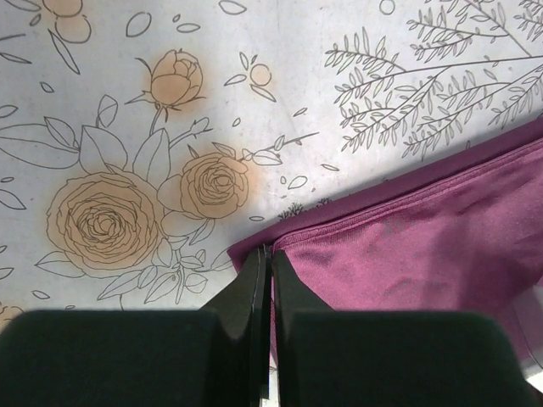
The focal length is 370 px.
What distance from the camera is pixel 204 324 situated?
0.034 meters

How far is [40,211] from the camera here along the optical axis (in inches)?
4.88

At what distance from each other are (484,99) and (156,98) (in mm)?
141

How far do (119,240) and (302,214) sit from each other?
7.3 centimetres

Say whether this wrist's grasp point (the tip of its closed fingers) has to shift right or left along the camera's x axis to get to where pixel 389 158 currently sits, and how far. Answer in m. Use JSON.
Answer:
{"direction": "right", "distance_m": 0.052}

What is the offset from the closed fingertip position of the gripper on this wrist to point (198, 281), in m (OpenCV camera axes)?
(-0.029, 0.012, 0.001)

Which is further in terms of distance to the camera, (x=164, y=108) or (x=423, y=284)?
(x=423, y=284)

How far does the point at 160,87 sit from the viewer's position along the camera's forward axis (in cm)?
12.3

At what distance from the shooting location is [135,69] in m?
0.119

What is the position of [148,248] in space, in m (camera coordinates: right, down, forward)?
(-0.047, 0.017, 0.139)

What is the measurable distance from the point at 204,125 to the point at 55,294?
0.083 m

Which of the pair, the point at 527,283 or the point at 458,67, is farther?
the point at 527,283

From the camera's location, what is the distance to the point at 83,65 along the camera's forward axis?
0.374ft

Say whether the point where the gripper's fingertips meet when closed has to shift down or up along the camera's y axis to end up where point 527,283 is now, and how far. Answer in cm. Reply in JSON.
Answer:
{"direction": "down", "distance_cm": 2.9}

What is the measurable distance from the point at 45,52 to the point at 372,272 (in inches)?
6.34

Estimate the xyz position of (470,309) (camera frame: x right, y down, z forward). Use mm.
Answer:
(117, 62, 211)

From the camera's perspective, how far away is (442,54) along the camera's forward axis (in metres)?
0.149

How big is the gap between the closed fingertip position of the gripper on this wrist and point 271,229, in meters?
0.010

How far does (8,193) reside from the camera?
119 millimetres

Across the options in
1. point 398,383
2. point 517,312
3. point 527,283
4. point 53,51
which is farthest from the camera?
point 527,283

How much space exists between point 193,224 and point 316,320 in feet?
0.372

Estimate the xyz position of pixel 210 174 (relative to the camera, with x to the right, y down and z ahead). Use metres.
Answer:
(-0.023, -0.011, 0.137)

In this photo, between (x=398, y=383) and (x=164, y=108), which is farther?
(x=164, y=108)

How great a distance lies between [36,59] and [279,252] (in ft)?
0.328

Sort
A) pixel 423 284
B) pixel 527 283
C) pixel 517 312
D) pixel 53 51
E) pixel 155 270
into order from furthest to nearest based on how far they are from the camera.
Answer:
pixel 527 283 → pixel 423 284 → pixel 517 312 → pixel 155 270 → pixel 53 51

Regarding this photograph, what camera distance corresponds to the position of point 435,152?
165 millimetres

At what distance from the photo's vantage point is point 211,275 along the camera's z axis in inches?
5.95
